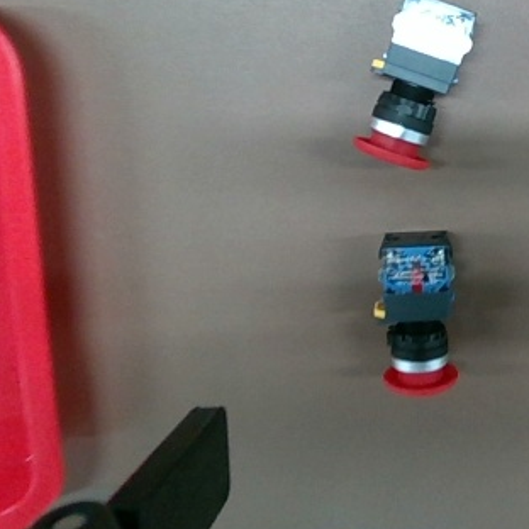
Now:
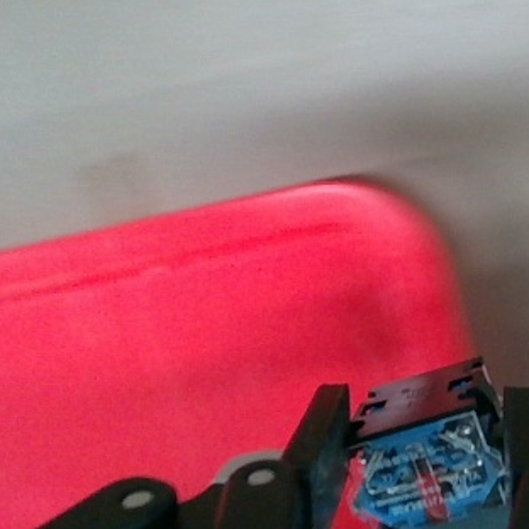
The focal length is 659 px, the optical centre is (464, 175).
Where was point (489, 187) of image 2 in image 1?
[103, 46]
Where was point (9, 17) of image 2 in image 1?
out of view
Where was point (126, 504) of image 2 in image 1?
on the gripper
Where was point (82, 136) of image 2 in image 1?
out of view
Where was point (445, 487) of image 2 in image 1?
out of view
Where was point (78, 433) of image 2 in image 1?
out of view
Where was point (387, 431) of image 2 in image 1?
moved
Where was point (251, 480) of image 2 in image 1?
on the gripper
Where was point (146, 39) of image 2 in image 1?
out of view
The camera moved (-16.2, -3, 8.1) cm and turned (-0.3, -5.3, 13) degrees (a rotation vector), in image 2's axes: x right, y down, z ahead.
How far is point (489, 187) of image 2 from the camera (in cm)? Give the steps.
In image 1: (103, 46)
Lens distortion: small
Without the rotation = (103, 46) rotated by (0.3, 5.3, -13) degrees = (159, 122)
Disparity in x = 159 - 489 = -330 px
Pixels from centre = 159 - 464 = -305 px
Depth = (focal length * move right - pixels from centre * move ahead) / disparity = (659 * (-16.2) - (-305) * 8.1) / (-330) = (-10675.8 - (-2470.5)) / (-330) = -8205.3 / (-330) = 24.9 cm
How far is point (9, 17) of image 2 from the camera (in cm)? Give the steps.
In image 1: out of view, so can't triangulate
Depth ~ 22.9 cm
